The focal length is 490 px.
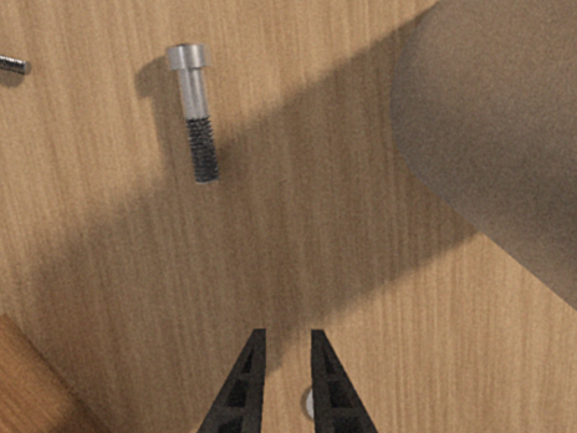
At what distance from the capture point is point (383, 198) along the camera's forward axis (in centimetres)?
15.2

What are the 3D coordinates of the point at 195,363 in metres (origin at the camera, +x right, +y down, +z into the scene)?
(-0.032, 0.051, 0.168)

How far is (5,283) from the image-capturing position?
0.523 feet

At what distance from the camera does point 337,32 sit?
138 mm

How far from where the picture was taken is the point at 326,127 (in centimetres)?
14.5

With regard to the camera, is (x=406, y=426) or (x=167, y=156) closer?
(x=167, y=156)

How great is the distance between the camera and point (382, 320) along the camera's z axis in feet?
0.54

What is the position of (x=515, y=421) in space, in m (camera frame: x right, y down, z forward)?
(0.081, 0.073, 0.175)

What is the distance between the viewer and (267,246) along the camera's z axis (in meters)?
0.16

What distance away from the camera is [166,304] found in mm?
162

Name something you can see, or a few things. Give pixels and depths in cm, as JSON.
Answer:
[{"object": "bolt", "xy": [195, 105], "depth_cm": 13.3}]

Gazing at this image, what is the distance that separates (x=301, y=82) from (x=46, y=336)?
0.12 meters

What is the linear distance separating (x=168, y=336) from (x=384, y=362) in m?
0.07

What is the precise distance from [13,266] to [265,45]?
107 mm

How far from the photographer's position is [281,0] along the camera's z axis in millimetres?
135

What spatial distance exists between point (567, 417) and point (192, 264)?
0.469ft

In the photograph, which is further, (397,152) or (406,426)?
(406,426)

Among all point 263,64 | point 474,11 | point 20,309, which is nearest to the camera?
point 474,11
